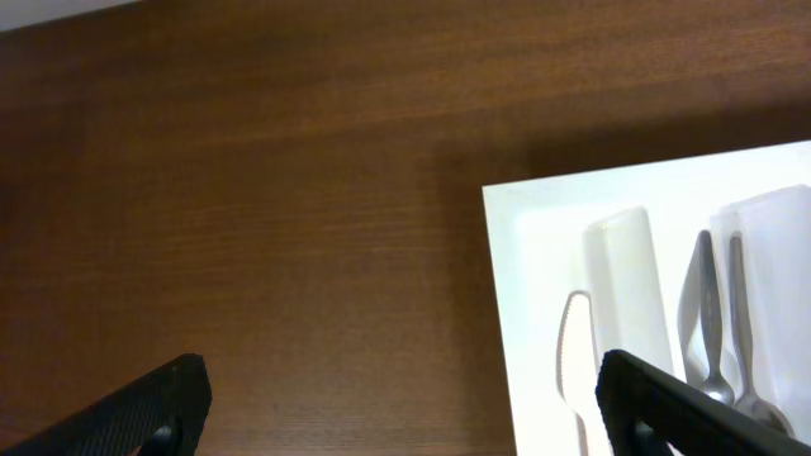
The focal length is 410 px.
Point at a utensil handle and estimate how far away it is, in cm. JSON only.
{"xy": [739, 299], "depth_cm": 26.4}
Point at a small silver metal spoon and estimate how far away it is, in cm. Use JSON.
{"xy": [741, 336], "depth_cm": 26.3}
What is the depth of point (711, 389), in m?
0.260
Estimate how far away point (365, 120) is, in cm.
32.6
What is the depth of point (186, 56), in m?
0.363
